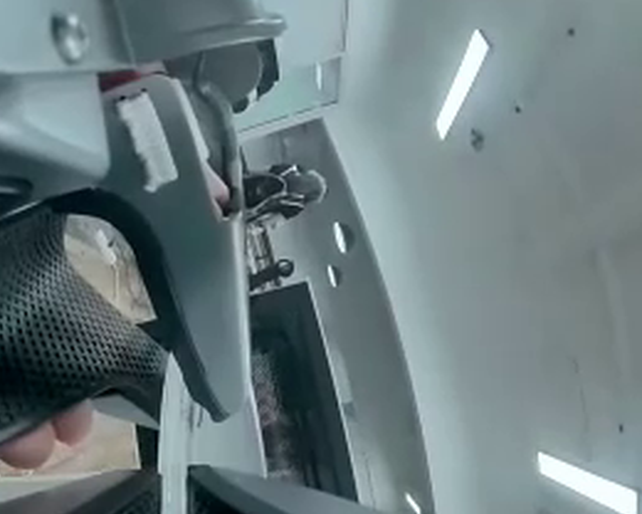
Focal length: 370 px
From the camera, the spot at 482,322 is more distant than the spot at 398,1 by 2.1 ft.
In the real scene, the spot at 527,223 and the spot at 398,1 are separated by 8.8 ft, point to point.
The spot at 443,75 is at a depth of 14.3 ft.
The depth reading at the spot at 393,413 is 14.8 ft.
